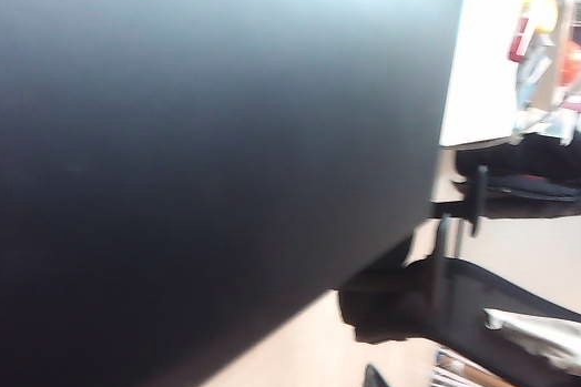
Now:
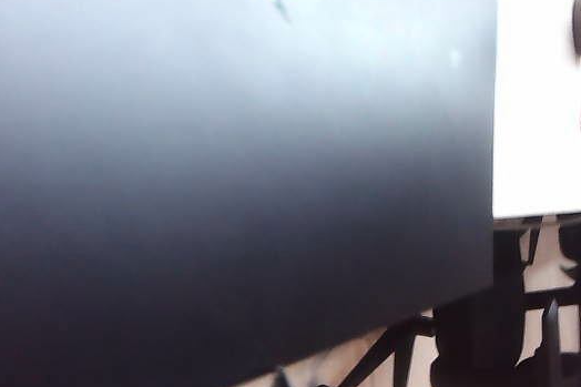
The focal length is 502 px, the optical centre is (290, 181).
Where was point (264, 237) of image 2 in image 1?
[279, 153]
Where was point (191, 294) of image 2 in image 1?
[205, 222]
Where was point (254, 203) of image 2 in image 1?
[274, 113]
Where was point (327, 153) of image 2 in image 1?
[345, 55]
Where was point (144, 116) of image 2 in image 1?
out of view
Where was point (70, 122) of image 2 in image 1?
out of view
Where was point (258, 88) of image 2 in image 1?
out of view
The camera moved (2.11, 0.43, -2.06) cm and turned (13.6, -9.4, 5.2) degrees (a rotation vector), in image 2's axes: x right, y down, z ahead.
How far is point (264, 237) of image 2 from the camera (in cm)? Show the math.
Match in image 1: (279, 153)
Lens distortion: small
Corrected for the turn = (279, 153) rotated by (-13.6, 9.4, -5.2) degrees = (366, 271)
Disparity in x = 366 - 264 = 102 px
Pixels from centre = 366 - 290 = 76 px
Depth = (focal length × move right - pixels from centre × move ahead) / disparity = (502 × 2.11 - 76 × (-2.06)) / 102 = (1059.22 - (-156.56)) / 102 = 1215.78 / 102 = 11.9 cm
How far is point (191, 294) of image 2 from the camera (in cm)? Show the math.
Match in image 1: (205, 222)
Lens distortion: small
Corrected for the turn = (205, 222) rotated by (-13.6, 9.4, -5.2) degrees = (296, 350)
Disparity in x = 296 - 191 = 105 px
Pixels from centre = 296 - 290 = 6 px
Depth = (focal length × move right - pixels from centre × move ahead) / disparity = (502 × 2.11 - 6 × (-2.06)) / 105 = (1059.22 - (-12.36)) / 105 = 1071.58 / 105 = 10.2 cm
